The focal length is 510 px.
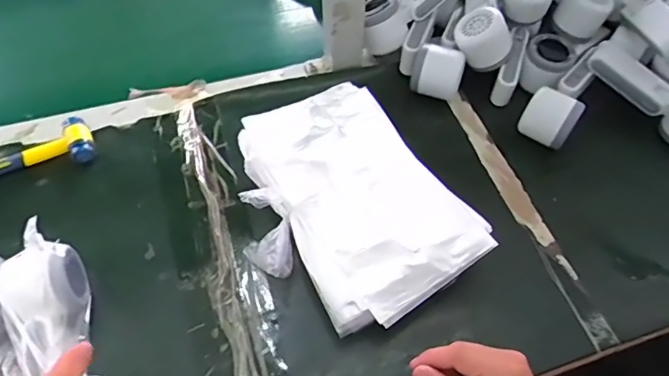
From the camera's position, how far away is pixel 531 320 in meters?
0.498

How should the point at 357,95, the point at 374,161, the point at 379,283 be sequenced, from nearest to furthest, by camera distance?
the point at 379,283
the point at 374,161
the point at 357,95

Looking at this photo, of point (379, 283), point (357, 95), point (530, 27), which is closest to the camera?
point (379, 283)

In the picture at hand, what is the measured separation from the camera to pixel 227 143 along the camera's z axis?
0.570 metres

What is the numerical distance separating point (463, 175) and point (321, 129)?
0.570ft

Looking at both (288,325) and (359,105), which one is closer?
(288,325)

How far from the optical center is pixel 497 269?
1.677 feet

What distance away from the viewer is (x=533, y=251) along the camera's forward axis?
19.85 inches

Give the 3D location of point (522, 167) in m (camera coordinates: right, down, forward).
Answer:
(0.216, -0.024, 0.571)

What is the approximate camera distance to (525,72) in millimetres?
615

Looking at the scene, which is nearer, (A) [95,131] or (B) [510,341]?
(B) [510,341]

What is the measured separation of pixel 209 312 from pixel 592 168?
1.478 feet

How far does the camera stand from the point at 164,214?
1.746 ft

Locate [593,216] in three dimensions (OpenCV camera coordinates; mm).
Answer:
(293, 32, 557)

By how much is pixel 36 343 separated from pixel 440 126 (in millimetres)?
456

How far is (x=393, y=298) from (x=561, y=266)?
18.8 centimetres

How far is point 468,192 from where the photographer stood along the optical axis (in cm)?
55.7

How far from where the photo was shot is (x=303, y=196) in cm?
46.8

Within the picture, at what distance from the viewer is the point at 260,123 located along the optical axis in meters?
0.512

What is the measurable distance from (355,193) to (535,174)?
0.244 meters

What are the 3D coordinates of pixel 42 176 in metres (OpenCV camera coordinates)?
(-0.307, -0.011, 0.550)

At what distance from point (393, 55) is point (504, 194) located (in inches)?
9.44
